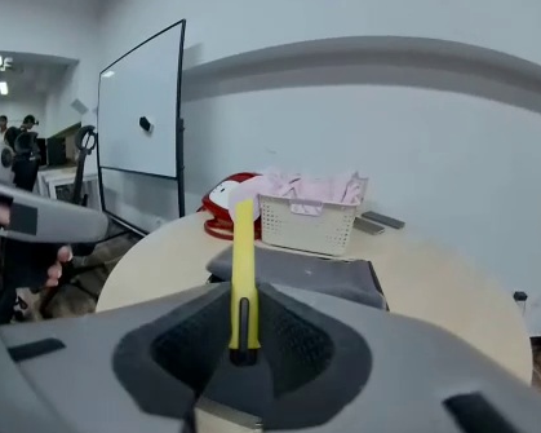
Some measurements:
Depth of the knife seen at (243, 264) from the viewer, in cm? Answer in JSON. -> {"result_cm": 13}
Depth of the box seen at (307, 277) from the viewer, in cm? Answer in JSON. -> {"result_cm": 29}
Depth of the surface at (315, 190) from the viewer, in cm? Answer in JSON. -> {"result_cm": 65}
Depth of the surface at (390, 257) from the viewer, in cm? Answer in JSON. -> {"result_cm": 50}
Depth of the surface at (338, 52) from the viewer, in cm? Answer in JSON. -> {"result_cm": 70}
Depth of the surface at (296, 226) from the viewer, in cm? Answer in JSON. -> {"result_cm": 49}
